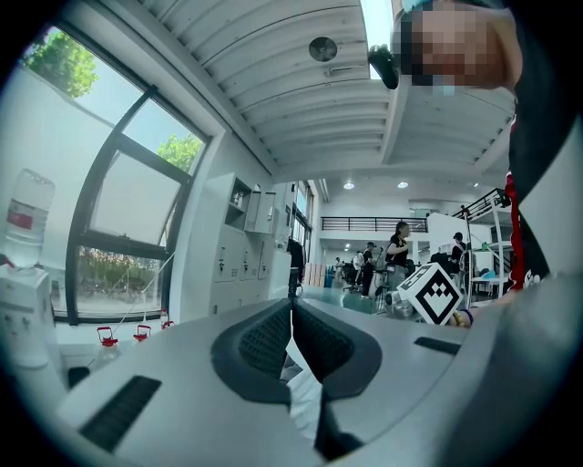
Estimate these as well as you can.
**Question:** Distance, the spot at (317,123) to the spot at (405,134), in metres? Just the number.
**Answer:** 1.4

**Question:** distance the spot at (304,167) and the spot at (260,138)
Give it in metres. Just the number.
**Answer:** 1.0

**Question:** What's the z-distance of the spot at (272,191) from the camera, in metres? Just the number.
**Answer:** 2.9

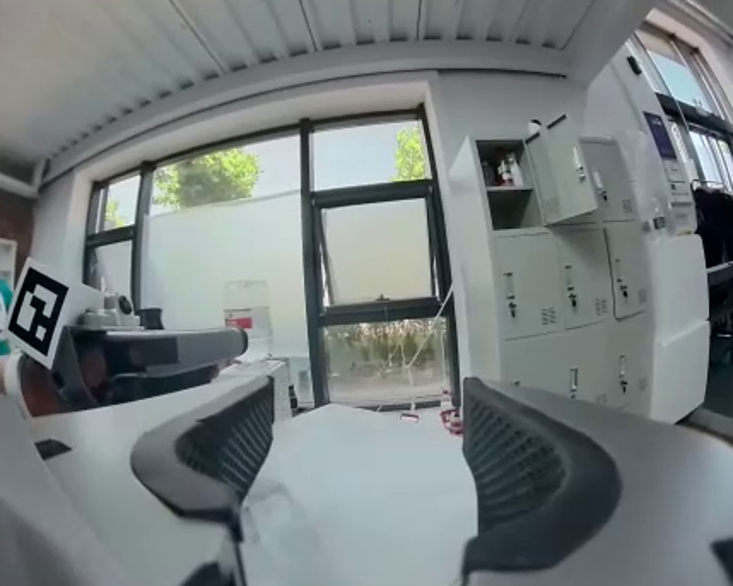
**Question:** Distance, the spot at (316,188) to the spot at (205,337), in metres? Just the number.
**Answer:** 2.0

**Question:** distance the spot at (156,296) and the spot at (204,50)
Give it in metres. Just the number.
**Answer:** 2.2

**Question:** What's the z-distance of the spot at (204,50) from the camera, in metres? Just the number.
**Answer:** 1.2

